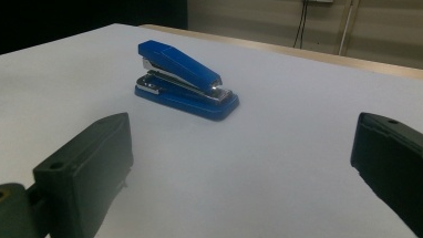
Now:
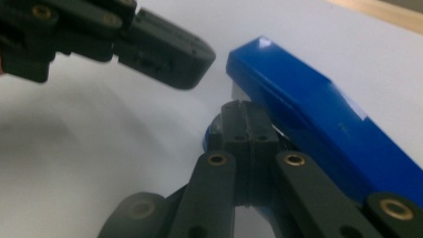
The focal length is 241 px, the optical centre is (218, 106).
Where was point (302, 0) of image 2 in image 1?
[185, 39]
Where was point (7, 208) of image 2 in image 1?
[41, 126]
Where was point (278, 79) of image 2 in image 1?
[156, 49]
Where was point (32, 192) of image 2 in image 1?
[51, 120]
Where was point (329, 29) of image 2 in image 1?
[198, 49]
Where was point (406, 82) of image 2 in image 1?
[230, 62]
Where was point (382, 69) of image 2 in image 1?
[220, 59]
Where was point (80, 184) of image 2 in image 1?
[76, 113]
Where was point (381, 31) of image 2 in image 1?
[223, 47]
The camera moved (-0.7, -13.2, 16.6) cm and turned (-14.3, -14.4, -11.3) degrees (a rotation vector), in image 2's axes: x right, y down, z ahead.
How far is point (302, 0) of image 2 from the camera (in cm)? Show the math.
In image 1: (185, 39)
Lens distortion: small
Without the rotation = (185, 39) rotated by (14.3, 14.4, 11.3) degrees = (267, -32)
Parallax in x = 267 - 302 = -35 px
Pixels from centre = 267 - 218 = 49 px
Depth = (focal length * move right - pixels from centre * move ahead) / parallax = (241 * (-0.7) - 49 * 16.6) / (-35) = (-168.7 - 813.4) / (-35) = -982.1 / (-35) = 28.1 cm
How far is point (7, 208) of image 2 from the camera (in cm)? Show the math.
In image 1: (41, 126)
Lens distortion: small
Without the rotation = (41, 126) rotated by (14.3, 14.4, 11.3) degrees = (123, 41)
Parallax in y = 41 - 208 = -167 px
Pixels from centre = 41 - 106 = -65 px
Depth = (focal length * move down - pixels from centre * move ahead) / parallax = (241 * (-13.2) - (-65) * 16.6) / (-167) = (-3181.2 - (-1079)) / (-167) = -2102.2 / (-167) = 12.6 cm
